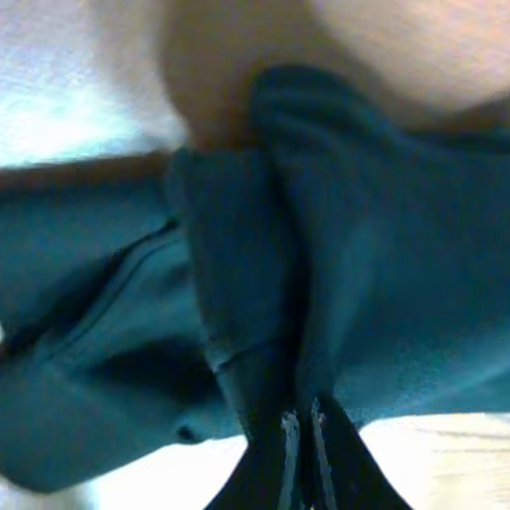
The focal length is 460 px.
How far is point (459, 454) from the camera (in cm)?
31.4
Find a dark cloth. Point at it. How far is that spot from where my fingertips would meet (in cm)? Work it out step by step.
Where the fingertips would meet: pixel (302, 418), depth ≈ 9.5 cm
Dark cloth: pixel (380, 267), depth ≈ 18.7 cm
Ahead = object depth − fingertip depth = 18.7 − 9.5 = 9.2 cm
Right of the fingertips ≈ 3.1 cm
Down from the fingertips ≈ -2.9 cm
Total distance = √(ahead² + right² + down²) = √(9.2² + 3.1² + (-2.9)²) = 10.1 cm
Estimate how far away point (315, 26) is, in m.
0.17
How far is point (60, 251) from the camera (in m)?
0.16
